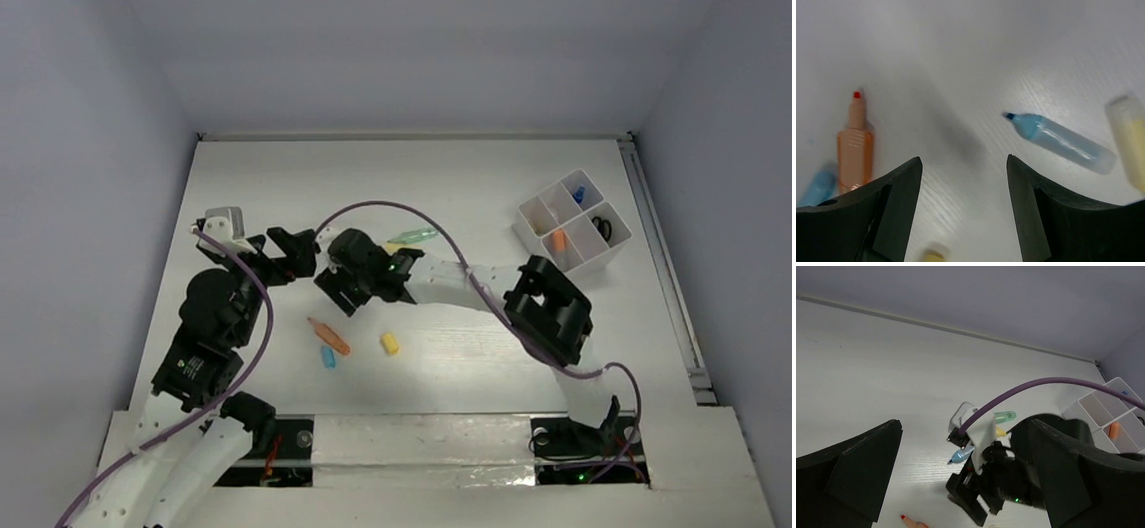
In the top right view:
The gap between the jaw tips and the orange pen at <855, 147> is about 3.6 inches.
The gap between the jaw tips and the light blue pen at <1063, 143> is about 3.6 inches.
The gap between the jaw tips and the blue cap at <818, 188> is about 5.1 inches.
